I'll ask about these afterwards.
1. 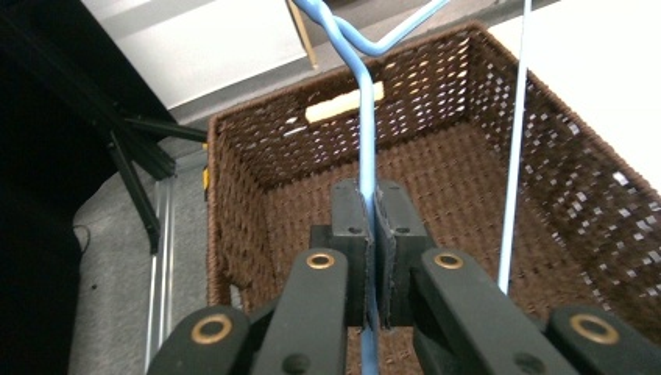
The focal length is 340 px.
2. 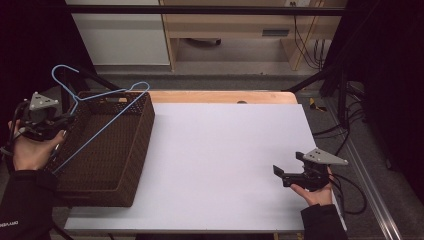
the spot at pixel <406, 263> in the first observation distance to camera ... 0.079 m
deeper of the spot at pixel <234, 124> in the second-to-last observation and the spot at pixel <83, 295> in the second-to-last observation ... the spot at pixel <83, 295> in the second-to-last observation
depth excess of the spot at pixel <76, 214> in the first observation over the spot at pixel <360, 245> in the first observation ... 1.186 m
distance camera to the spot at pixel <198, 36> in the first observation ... 1.271 m
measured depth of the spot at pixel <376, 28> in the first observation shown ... 1.515 m
